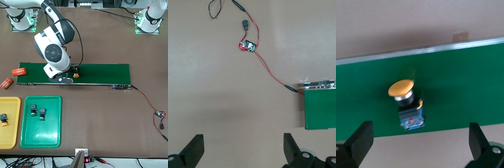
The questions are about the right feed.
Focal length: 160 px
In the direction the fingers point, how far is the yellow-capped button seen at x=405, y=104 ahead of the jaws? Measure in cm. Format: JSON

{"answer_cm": 8.6}

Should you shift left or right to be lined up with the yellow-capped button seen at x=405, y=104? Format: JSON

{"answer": "left"}

